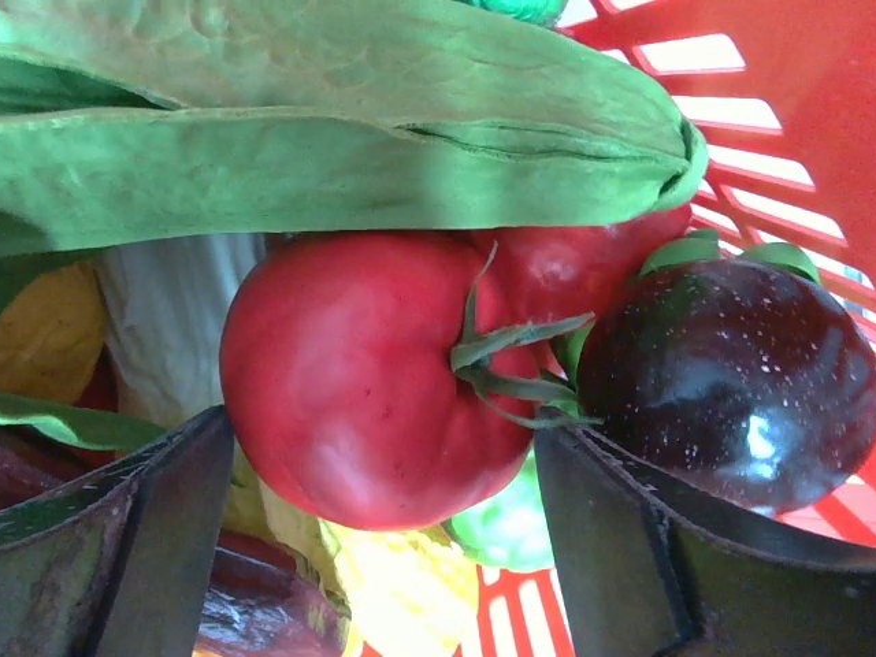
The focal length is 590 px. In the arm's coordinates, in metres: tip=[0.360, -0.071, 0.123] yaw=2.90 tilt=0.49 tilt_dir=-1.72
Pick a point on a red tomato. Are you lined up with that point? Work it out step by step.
Red tomato: pixel (367, 377)
Where the gripper would land: (384, 414)
Error right in the image ≈ -0.002 m
Error up in the image ≈ 0.022 m
Image right, in the arm's axes = (cos(yaw), sin(yaw)) = (cos(2.90), sin(2.90)) = (-0.971, 0.239)
Image up, in the arm's axes = (-sin(yaw), cos(yaw)) = (-0.239, -0.971)
Move = error right × image right + error up × image up = -0.002 × (-0.971, 0.239) + 0.022 × (-0.239, -0.971) = (-0.003, -0.022) m
Target = tip + move = (0.360, -0.071) + (-0.003, -0.022) = (0.357, -0.093) m
Distance to move = √((-0.003)² + (-0.022)²) = 0.022 m
Lined up (within 0.02 m)? 0.022 ≥ 0.02, so no
